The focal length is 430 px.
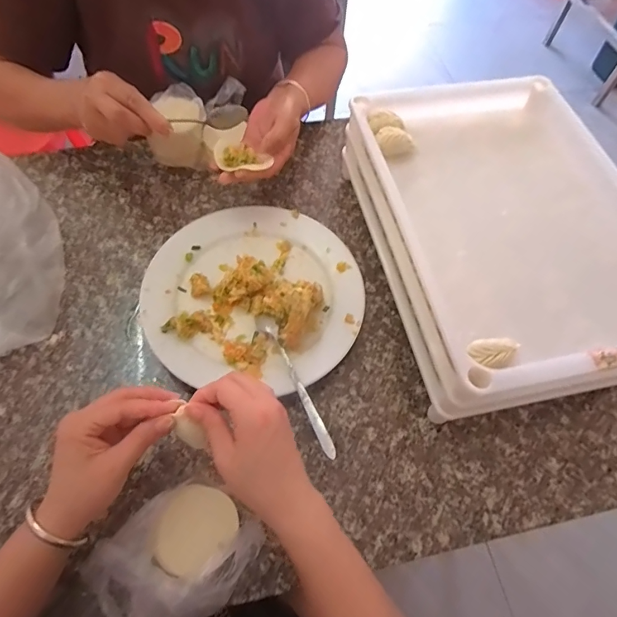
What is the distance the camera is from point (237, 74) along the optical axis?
0.648 metres

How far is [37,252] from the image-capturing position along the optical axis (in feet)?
1.605

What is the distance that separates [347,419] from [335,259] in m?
0.190

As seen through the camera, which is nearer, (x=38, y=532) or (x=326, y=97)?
(x=38, y=532)

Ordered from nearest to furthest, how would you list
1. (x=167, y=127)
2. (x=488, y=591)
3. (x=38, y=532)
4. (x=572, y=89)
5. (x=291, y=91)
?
(x=38, y=532) < (x=167, y=127) < (x=291, y=91) < (x=488, y=591) < (x=572, y=89)

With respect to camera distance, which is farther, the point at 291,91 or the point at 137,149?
the point at 137,149

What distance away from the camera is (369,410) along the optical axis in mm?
457

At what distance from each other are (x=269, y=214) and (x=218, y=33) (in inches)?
10.96

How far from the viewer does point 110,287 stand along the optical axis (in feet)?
1.684

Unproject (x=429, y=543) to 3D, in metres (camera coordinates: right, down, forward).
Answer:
(0.111, 0.217, 0.396)

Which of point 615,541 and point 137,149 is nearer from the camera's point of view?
point 137,149

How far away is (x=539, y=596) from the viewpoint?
3.820 feet

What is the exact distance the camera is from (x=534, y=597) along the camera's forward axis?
1170 mm

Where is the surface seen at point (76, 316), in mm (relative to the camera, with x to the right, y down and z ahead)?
(-267, 10, 493)

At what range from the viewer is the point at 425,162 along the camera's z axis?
0.511 m

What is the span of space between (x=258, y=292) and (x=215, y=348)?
79mm

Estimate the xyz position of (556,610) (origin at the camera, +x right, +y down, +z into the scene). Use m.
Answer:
(0.642, 0.781, 1.115)

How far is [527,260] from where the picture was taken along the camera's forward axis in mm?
456

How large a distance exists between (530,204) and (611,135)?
1.828 m

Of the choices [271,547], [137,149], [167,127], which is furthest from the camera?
[137,149]

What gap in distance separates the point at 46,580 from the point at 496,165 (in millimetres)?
601

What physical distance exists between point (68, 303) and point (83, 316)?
27 millimetres

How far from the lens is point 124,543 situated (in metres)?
0.359
